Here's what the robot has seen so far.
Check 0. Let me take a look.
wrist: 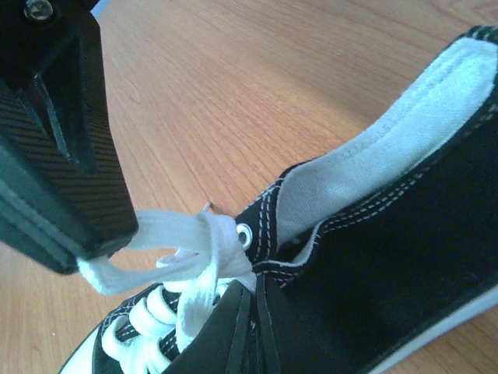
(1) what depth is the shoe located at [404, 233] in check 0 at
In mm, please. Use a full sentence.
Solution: By my estimate, the shoe located at [404, 233] in check 0 is 100 mm from the camera.
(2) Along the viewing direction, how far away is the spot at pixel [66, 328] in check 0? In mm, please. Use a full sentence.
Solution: The depth of the spot at pixel [66, 328] in check 0 is 238 mm.
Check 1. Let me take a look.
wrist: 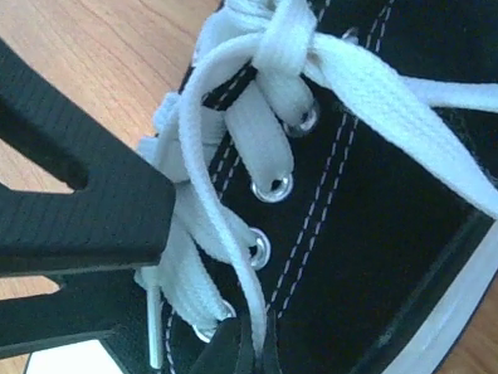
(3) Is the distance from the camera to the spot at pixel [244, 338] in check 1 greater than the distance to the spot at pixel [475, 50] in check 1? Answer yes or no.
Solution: No.
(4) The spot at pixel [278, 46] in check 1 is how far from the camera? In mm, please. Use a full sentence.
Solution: Measured from the camera, the spot at pixel [278, 46] in check 1 is 85 mm away.
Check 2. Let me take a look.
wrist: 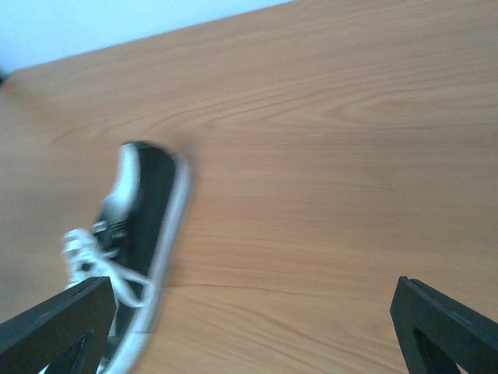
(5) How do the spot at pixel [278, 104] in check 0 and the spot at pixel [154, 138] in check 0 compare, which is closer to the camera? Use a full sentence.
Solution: Of the spot at pixel [278, 104] in check 0 and the spot at pixel [154, 138] in check 0, the camera is closer to the spot at pixel [278, 104] in check 0.
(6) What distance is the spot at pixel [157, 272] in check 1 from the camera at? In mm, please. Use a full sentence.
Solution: The distance from the camera to the spot at pixel [157, 272] in check 1 is 107 mm.
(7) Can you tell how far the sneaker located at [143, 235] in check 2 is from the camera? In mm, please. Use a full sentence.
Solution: Measured from the camera, the sneaker located at [143, 235] in check 2 is 295 mm away.
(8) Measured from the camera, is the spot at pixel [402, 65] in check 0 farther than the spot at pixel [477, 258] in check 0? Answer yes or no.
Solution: Yes.
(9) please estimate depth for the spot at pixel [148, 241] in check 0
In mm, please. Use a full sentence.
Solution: The spot at pixel [148, 241] in check 0 sits 73 mm from the camera.
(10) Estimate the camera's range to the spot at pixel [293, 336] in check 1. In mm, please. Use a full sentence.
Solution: By my estimate, the spot at pixel [293, 336] in check 1 is 83 mm from the camera.
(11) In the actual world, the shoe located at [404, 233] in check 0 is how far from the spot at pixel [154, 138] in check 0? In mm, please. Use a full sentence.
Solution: The real-world distance between the shoe located at [404, 233] in check 0 and the spot at pixel [154, 138] in check 0 is approximately 224 mm.
